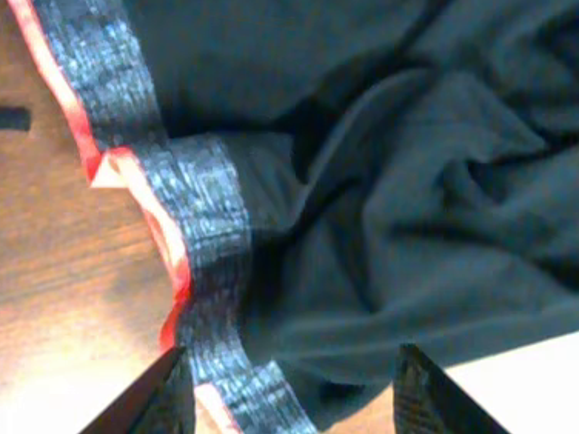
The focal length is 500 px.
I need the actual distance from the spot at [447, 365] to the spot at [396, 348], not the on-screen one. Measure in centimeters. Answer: 3.8 cm
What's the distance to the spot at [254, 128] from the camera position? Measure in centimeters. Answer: 26.1 cm
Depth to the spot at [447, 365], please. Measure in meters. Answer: 0.277 m
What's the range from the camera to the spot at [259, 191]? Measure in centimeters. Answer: 23.8 cm
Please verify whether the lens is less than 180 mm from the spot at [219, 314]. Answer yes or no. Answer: No
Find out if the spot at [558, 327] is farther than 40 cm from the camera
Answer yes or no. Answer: No
